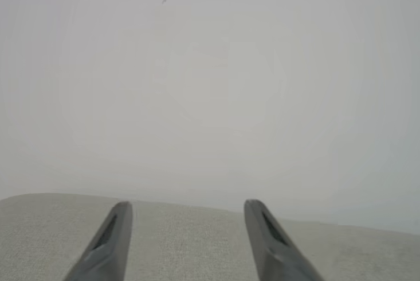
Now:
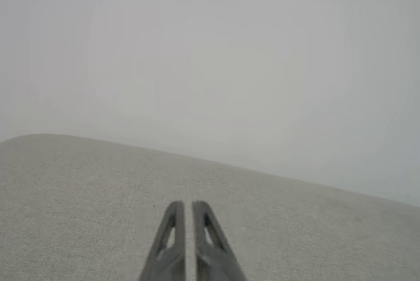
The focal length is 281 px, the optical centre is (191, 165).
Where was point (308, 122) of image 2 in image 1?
[305, 151]
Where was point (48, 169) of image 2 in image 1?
[28, 243]
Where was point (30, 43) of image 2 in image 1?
[5, 97]
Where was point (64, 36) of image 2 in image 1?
[41, 87]
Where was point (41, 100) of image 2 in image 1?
[22, 153]
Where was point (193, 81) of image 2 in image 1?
[181, 121]
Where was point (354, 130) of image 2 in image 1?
[354, 155]
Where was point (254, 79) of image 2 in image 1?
[244, 113]
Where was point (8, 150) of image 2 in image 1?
out of view
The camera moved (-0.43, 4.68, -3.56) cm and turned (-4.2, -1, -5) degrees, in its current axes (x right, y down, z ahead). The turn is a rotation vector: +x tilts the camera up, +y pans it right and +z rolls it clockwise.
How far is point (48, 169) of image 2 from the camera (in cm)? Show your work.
In image 1: (28, 243)
Lens distortion: small
Corrected for the turn = (28, 243) rotated by (4.2, 1, 5) degrees = (32, 207)
Disparity in y = 207 − 169 = 38 px
Pixels from centre = 207 − 165 = 42 px
Depth = (focal length × move down − pixels from centre × move ahead) / disparity = (281 × 4.68 − 42 × (-3.56)) / 38 = (1315.08 − (-149.52)) / 38 = 1464.6 / 38 = 38.5 cm
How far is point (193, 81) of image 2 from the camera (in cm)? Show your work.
In image 1: (181, 121)
Lens distortion: small
Corrected for the turn = (181, 121) rotated by (4.2, 1, 5) degrees = (191, 99)
Disparity in y = 99 − 81 = 18 px
Pixels from centre = 99 − 165 = -66 px
Depth = (focal length × move down − pixels from centre × move ahead) / disparity = (281 × 4.68 − (-66) × (-3.56)) / 18 = (1315.08 − 234.96) / 18 = 1080.12 / 18 = 60.0 cm
